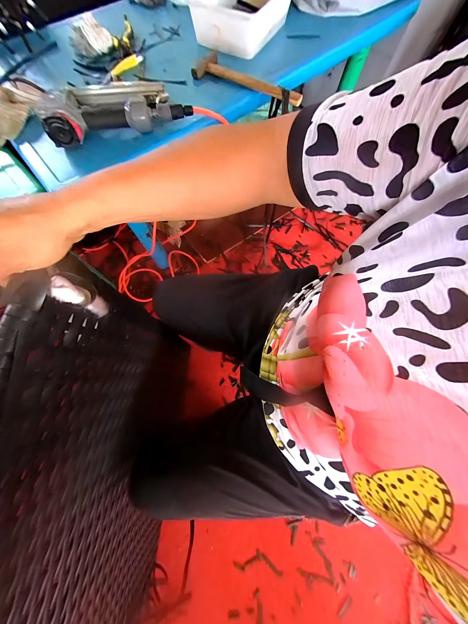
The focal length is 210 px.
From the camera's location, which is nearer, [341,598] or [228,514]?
[228,514]

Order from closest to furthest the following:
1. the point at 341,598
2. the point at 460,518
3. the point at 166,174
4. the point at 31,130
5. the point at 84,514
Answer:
the point at 460,518, the point at 166,174, the point at 84,514, the point at 31,130, the point at 341,598

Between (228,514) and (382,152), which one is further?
(228,514)

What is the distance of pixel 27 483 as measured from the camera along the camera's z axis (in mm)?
192

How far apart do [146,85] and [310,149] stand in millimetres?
532

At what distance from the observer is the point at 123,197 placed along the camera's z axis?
184 mm

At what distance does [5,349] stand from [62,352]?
4.8 centimetres

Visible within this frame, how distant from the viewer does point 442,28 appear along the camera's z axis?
83.4 centimetres

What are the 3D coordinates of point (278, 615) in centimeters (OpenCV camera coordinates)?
(12.0, 82.1, 57.6)

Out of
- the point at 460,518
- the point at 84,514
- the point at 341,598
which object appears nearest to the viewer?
the point at 460,518

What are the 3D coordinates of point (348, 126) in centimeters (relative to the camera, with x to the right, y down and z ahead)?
(8.4, -13.7, 15.8)

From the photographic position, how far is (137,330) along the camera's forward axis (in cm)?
34.3

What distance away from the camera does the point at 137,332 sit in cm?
34.2

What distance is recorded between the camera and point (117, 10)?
23.94 inches

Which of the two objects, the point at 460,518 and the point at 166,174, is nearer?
the point at 460,518

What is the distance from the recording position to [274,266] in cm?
92.4

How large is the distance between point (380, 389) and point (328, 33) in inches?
38.54

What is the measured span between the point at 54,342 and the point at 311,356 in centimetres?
27.4

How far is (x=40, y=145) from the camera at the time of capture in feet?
1.441

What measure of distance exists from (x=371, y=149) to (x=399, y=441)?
8.36 inches

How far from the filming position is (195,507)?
0.300 m

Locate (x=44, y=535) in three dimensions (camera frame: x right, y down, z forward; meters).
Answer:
(-0.194, 0.229, 0.218)

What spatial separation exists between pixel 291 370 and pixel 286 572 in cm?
76.9
